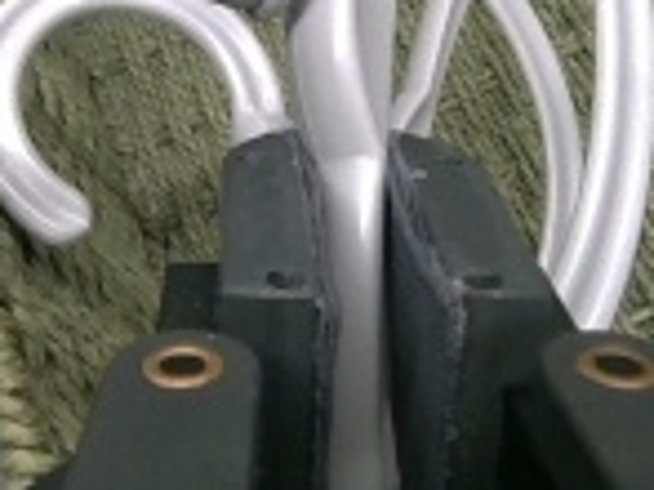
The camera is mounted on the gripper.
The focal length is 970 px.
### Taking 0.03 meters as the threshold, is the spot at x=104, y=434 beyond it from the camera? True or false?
true

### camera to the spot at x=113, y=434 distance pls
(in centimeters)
Roughly 6.5 centimeters.

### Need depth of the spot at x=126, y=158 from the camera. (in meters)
0.285 meters or so.

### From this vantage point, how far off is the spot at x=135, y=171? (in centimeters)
Somewhere near 28.3 centimeters.

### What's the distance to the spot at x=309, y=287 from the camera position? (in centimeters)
Its depth is about 8.2 centimeters.

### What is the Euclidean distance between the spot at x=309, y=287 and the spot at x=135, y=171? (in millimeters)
Somewhere around 211 millimeters.

